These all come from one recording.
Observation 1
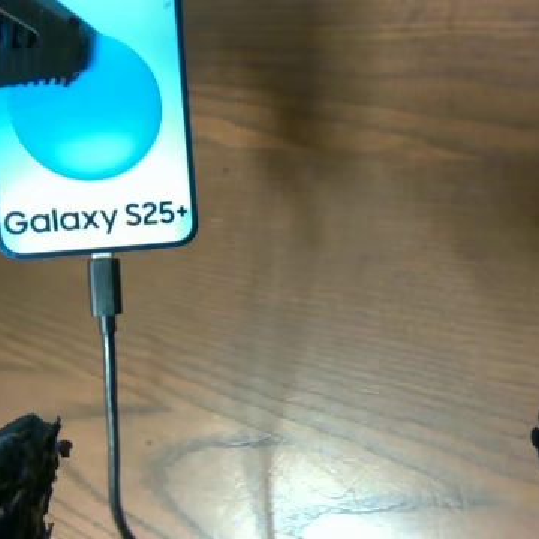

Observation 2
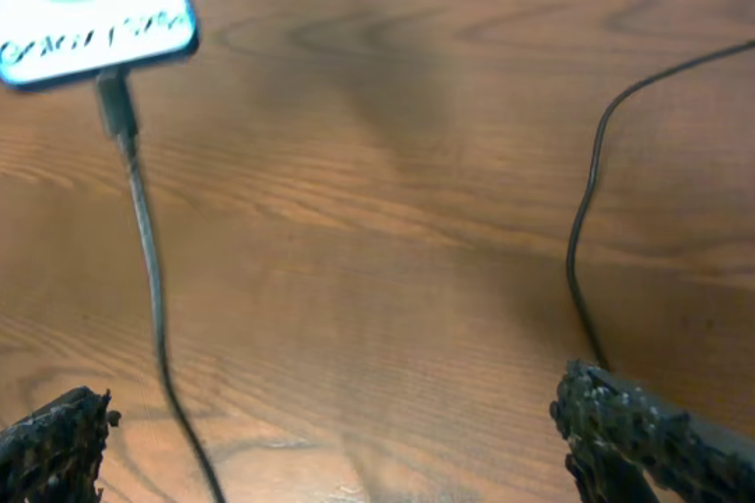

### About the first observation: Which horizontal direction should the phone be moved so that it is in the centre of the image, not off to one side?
right

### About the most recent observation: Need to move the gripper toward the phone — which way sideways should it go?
left

